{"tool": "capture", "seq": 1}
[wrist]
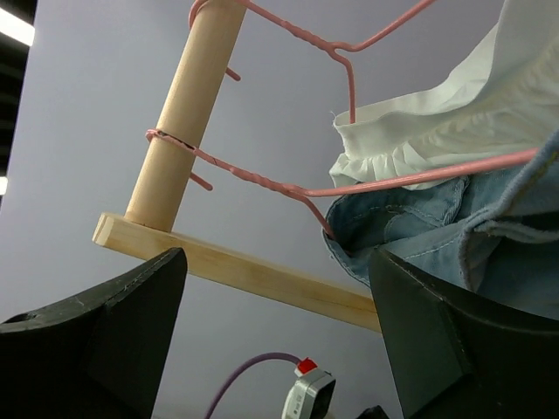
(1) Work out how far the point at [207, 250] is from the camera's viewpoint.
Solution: 0.20 m
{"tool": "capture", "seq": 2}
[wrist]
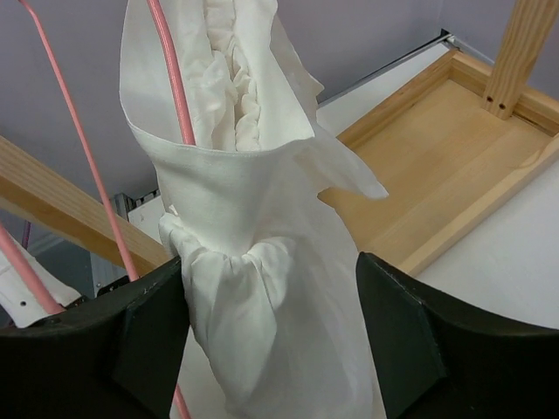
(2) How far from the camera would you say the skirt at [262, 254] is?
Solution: 0.13 m
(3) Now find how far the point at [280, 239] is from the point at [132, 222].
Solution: 0.61 m
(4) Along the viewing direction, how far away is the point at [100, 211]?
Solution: 0.26 m
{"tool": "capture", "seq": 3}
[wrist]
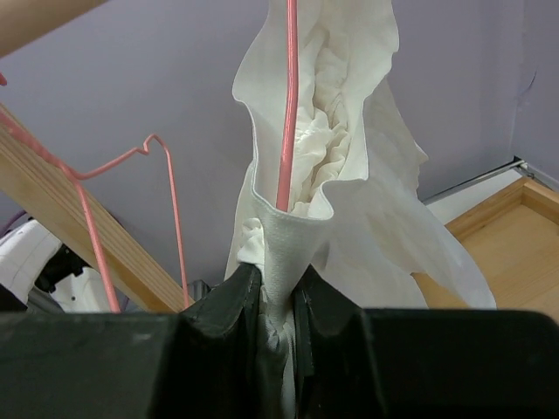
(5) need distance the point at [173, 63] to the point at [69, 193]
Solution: 0.35 m
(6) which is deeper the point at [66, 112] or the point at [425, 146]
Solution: the point at [425, 146]
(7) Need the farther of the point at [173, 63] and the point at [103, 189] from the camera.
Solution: the point at [103, 189]
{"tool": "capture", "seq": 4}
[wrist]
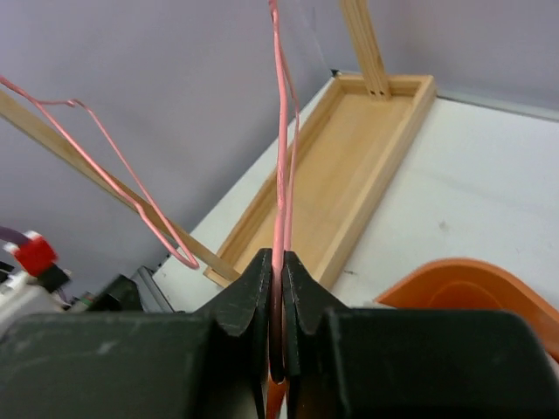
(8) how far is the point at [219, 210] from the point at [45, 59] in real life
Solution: 0.45 m
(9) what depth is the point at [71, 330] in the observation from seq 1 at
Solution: 0.07 m
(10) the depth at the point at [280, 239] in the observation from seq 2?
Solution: 0.14 m
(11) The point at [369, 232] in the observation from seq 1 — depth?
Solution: 0.31 m
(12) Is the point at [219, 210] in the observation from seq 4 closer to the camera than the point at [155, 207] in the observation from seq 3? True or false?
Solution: false
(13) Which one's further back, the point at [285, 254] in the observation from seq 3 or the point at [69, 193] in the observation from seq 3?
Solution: the point at [69, 193] in the observation from seq 3
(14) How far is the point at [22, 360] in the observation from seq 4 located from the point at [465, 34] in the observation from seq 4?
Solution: 0.75 m
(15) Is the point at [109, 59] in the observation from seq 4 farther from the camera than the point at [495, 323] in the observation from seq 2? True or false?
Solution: true
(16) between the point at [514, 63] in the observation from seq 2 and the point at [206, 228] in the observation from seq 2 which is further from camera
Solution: the point at [514, 63] in the observation from seq 2
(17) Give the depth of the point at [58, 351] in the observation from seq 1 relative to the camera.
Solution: 0.06 m
